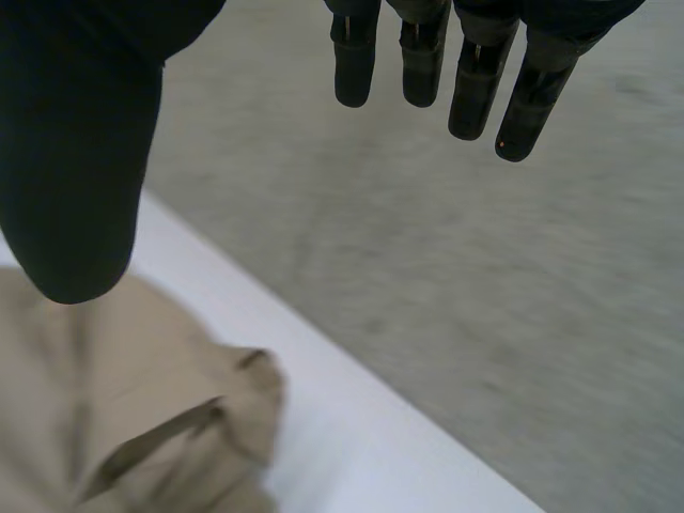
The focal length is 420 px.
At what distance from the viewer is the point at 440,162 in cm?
65.0

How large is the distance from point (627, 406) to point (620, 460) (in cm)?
8.2

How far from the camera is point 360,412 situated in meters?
0.616

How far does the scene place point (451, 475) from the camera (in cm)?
60.6

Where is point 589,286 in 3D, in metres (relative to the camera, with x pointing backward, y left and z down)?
(-0.596, -0.358, 0.048)

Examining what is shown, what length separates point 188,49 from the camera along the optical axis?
2.577 ft

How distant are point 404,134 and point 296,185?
0.204 meters

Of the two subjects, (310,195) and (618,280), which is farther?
(310,195)

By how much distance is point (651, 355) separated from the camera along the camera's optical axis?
1.897 ft

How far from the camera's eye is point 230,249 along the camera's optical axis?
0.796m

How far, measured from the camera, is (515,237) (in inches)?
24.56

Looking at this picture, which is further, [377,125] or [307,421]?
[377,125]

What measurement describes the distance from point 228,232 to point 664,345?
2.334ft

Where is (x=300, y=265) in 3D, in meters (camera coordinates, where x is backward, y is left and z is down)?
(-0.749, 0.066, 0.022)

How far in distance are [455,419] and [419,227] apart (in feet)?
1.044

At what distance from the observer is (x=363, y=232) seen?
0.704 meters

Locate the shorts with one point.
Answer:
(119, 418)

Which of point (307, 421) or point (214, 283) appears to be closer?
point (307, 421)

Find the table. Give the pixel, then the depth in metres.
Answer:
[353,438], 0.564 metres
